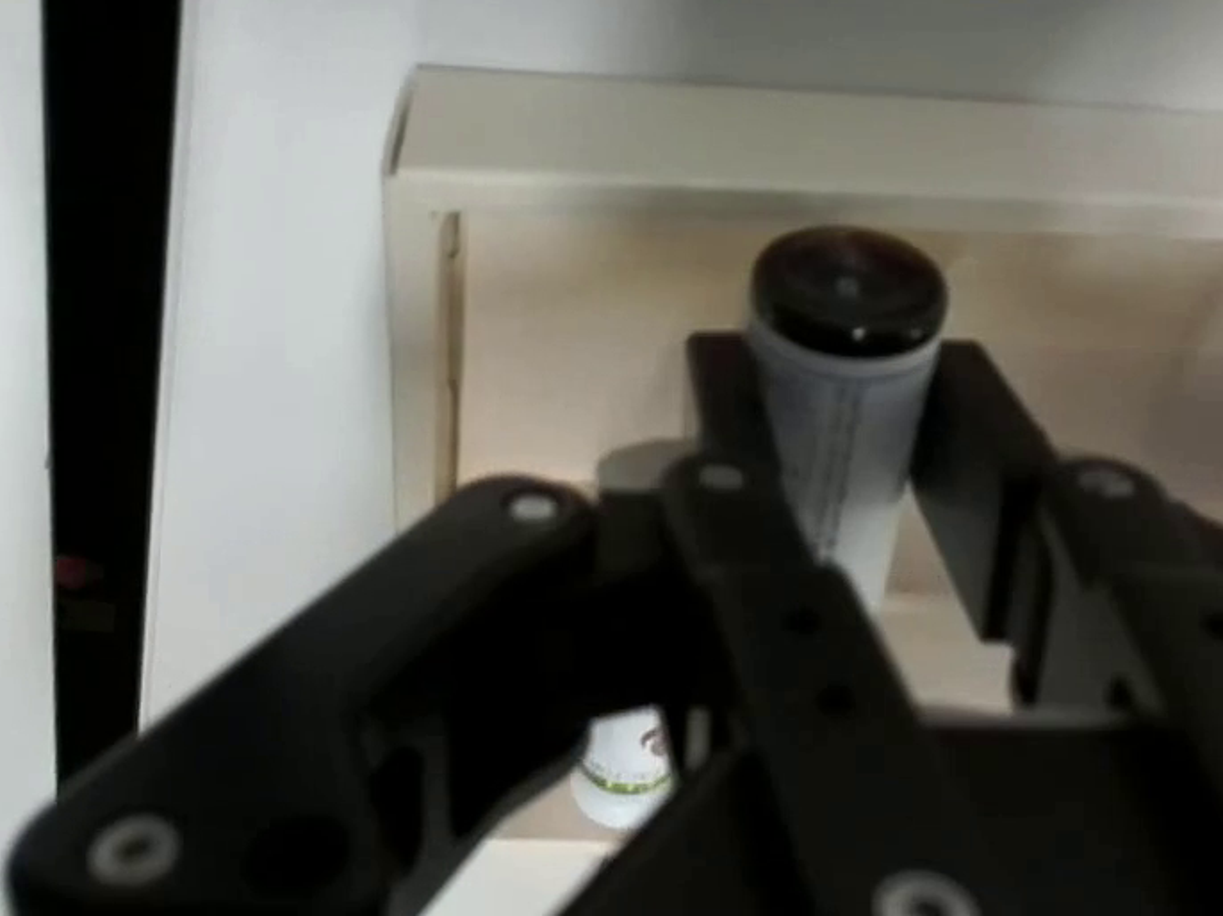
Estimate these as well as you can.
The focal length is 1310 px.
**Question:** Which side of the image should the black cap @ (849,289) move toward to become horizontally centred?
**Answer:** left

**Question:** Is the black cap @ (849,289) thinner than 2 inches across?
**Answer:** yes

